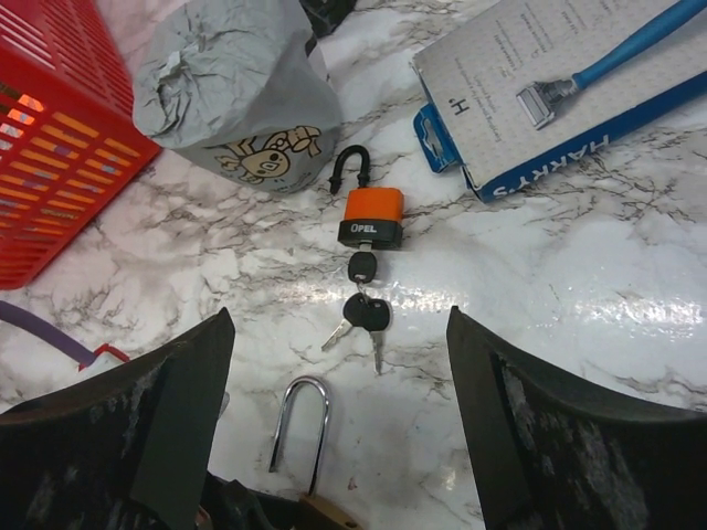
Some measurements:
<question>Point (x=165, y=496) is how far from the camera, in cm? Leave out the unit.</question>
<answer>9.6</answer>
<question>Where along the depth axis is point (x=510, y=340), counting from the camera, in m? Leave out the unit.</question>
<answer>0.280</answer>
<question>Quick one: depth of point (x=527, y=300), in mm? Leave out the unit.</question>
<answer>280</answer>
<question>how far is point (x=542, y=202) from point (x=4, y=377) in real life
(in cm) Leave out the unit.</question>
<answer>59.2</answer>
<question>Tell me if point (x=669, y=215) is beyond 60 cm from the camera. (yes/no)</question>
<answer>No</answer>
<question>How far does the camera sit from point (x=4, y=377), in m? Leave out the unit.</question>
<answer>0.493</answer>
